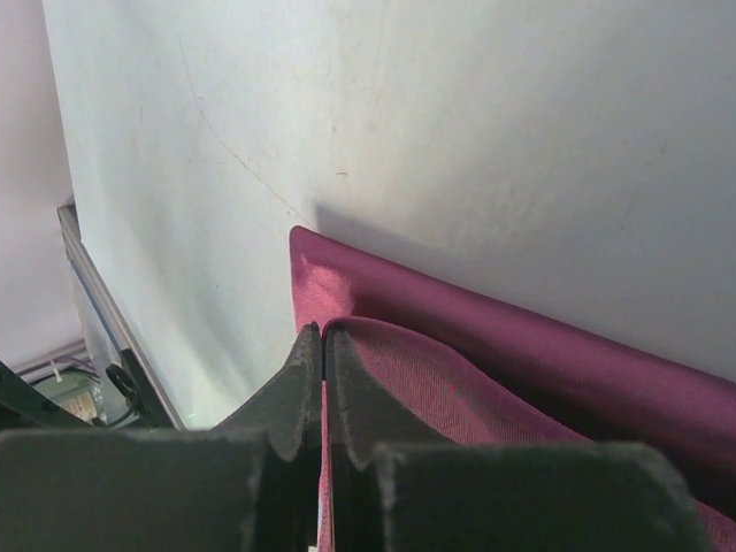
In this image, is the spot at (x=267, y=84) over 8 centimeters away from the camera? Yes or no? yes
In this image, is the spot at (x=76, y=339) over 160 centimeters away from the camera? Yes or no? no
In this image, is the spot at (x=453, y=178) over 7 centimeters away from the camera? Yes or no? yes
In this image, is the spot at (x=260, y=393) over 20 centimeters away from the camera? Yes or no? no
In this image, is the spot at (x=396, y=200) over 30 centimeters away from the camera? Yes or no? no
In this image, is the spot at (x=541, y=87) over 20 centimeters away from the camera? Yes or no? no
